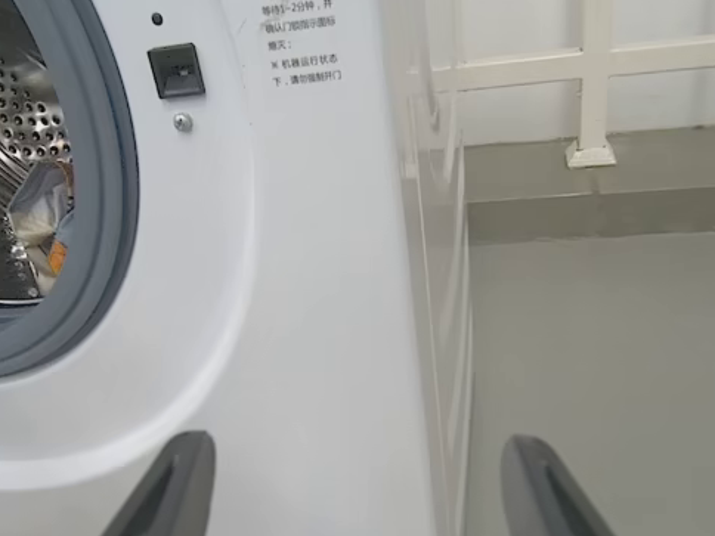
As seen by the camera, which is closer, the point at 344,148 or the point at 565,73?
the point at 344,148

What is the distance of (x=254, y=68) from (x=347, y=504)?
0.248 meters

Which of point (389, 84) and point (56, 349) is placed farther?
point (56, 349)

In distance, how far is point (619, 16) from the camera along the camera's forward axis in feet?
3.432

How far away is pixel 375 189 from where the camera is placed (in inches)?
12.38

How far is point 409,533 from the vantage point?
0.417 metres

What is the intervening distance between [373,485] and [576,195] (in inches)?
28.06

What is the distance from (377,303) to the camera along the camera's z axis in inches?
13.46

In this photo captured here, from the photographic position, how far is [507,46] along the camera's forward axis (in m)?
1.068

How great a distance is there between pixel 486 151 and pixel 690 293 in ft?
1.255

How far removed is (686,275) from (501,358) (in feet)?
0.959

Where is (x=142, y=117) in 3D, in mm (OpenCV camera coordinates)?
(-97, -67, 334)

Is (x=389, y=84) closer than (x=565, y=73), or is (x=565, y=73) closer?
(x=389, y=84)

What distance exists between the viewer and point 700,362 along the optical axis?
31.27 inches

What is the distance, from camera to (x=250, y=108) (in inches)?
12.04

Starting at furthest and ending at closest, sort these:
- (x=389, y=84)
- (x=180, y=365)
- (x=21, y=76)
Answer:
(x=21, y=76)
(x=180, y=365)
(x=389, y=84)

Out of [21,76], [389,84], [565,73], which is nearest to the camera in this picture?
[389,84]

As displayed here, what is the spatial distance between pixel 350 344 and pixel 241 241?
0.073 m

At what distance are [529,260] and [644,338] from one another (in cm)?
23.7

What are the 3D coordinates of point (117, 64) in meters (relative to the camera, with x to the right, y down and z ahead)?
(-0.106, -0.089, 0.326)

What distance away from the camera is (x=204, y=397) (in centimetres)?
38.8

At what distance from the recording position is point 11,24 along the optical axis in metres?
0.628

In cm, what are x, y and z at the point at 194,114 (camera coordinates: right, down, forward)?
(-7.2, -6.7, 32.8)
